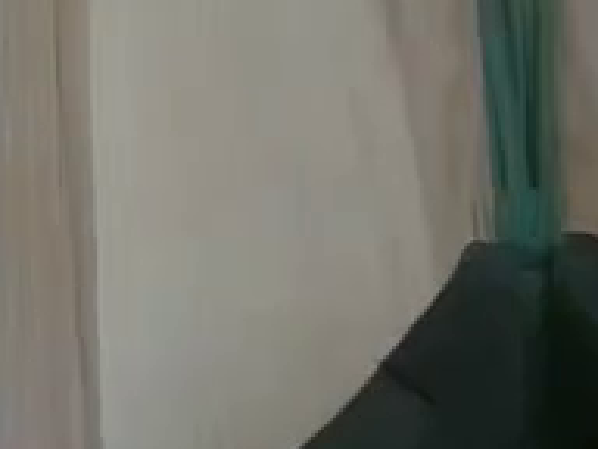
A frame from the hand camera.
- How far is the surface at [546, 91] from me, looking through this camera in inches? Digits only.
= 4.0
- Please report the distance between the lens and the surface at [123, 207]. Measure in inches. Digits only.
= 4.6
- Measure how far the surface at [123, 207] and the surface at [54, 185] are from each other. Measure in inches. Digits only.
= 0.4
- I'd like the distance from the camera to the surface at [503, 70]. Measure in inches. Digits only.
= 4.0
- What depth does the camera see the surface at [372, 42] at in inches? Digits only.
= 4.4
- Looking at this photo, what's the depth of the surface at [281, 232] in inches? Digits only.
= 4.3
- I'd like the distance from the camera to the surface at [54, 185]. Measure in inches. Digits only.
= 4.8
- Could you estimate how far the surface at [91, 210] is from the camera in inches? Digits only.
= 4.7
